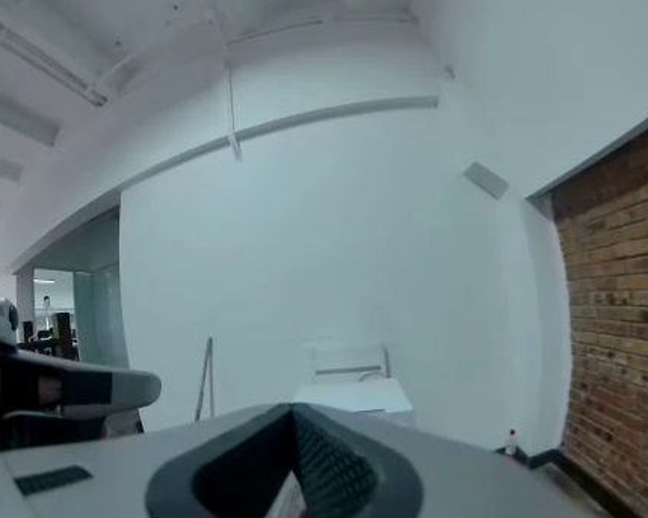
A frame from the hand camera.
Pixel column 210, row 252 and the microwave near column 361, row 396 differ in depth, and the closer of them is the microwave near column 361, row 396.
From where the picture was taken, pixel column 195, row 272 is about 46 inches away.
The distance between the lens and pixel column 162, row 249 is 47 inches.
The picture puts pixel column 320, row 139 at a depth of 48 inches.
Of the two, pixel column 243, row 195 and pixel column 410, row 408, the one nearest the camera is pixel column 410, row 408.
The camera sees pixel column 375, row 174 at a depth of 45 inches.
